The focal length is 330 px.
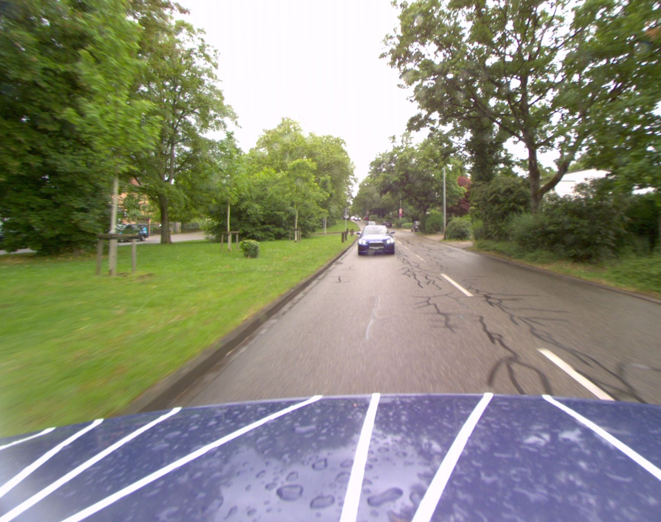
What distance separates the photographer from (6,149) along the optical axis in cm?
1483

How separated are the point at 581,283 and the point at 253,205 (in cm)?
2427

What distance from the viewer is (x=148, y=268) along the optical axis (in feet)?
40.8

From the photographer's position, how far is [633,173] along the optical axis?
20.8 ft

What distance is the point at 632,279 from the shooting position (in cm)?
743

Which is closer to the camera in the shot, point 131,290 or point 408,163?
point 131,290

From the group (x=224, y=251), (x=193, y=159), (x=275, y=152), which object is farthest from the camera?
(x=275, y=152)

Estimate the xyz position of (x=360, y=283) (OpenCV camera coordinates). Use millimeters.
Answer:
(929, 615, 9383)

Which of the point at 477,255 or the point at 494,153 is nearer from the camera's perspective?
the point at 477,255

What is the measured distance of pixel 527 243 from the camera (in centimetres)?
1265

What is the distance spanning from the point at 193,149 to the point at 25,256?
38.1 ft

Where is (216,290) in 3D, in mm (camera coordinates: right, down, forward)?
(-2486, 640, 8154)

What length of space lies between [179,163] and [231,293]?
27273 millimetres

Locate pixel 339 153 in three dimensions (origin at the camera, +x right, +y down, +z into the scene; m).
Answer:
(1.59, -15.28, 46.31)

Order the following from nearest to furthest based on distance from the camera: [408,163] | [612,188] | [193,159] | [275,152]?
1. [612,188]
2. [193,159]
3. [408,163]
4. [275,152]

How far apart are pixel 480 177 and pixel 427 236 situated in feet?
51.2

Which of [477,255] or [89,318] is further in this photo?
[477,255]

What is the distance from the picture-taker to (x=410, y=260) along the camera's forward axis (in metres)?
14.2

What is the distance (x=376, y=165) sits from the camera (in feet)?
136

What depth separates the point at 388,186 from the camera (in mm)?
40103

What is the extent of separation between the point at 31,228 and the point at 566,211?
18890 millimetres

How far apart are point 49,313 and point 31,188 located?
35.4 feet

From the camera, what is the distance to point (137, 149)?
8.74 meters
